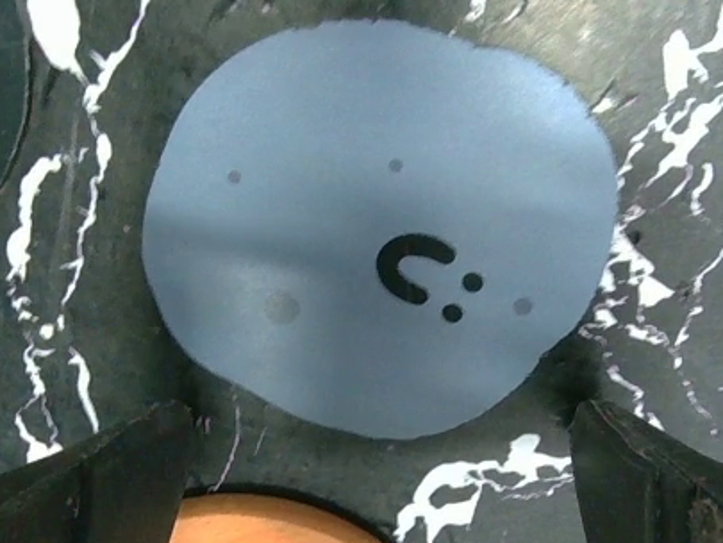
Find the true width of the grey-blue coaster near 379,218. About 3.3 inches
